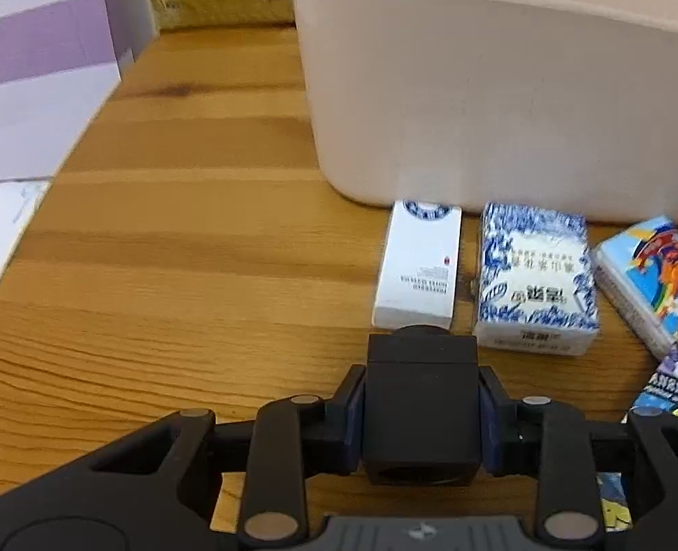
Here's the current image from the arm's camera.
Measured from the camera, pixel 618,286 is 19 centimetres away.
From the look of it, pixel 638,57 is 14 centimetres from the camera.
The distance from the camera to pixel 590,506 is 6 centimetres.
Along the camera's viewing axis, pixel 215,322 is 22 centimetres out.
The distance from the camera to pixel 287,167 is 27 centimetres.
Measured from the camera, pixel 235,381 is 20 centimetres away.
The z-distance from the camera to pixel 303,425 is 11 centimetres.
Going straight from pixel 590,506 to pixel 303,425 covers 6 centimetres.
